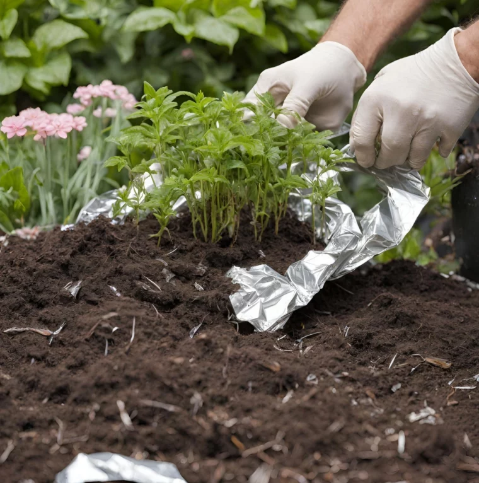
**Question:** Who's closer to the camera, pixel <229, 256> or the green leaf at <57, 34>?
**Answer:** pixel <229, 256>

**Question:** Who's closer to the camera, pixel <38, 362> or the glove cuff at <346, 60>?
**Answer:** pixel <38, 362>

**Question:** Who's closer to the camera, pixel <157, 274> or pixel <180, 6>?
**Answer:** pixel <157, 274>

**Question:** Camera distance of the white latex glove at <314, 86> in millimeters? Number only.
**Answer:** 1019

**Question:** camera to the crumpled aluminum foil at <340, 250> distance pls
(in millimeters) Number only.
**Answer:** 941

**Question:** What is the true 3D distance from the white latex glove at <314, 86> to the green leaf at <57, 34> in millimeters? Number only.
**Answer:** 493

**Question:** In three-dimensional space, how far apart are the crumpled aluminum foil at <340, 250> and the glove cuff at <346, 60> in millimeters? Number only.
**Answer:** 263

